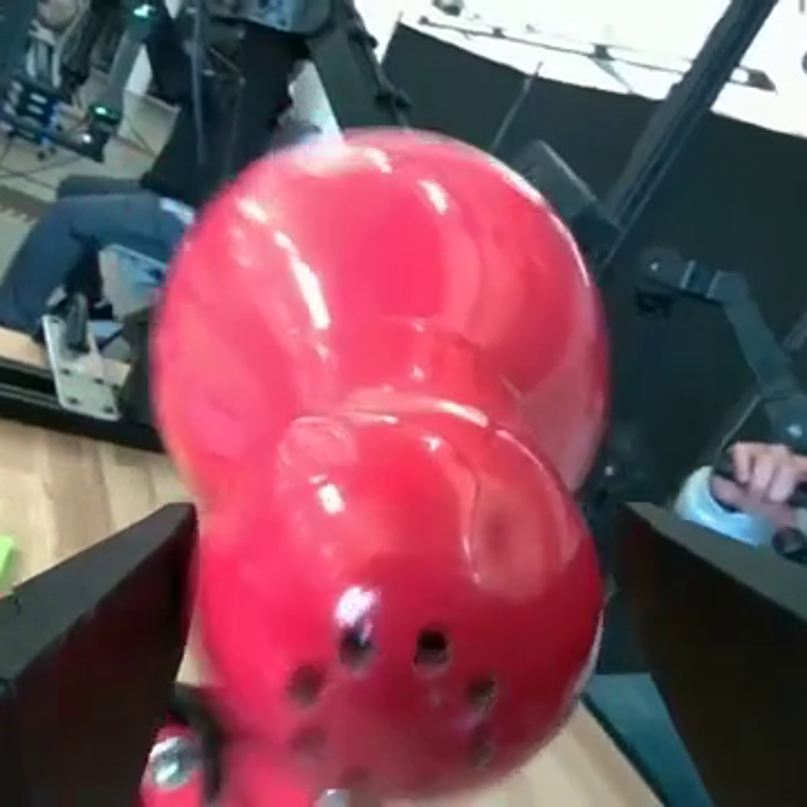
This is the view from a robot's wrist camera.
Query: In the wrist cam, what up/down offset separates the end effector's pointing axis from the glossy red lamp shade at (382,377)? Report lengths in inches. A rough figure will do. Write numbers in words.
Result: one inch up
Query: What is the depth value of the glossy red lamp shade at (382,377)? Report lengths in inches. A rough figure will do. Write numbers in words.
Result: four inches
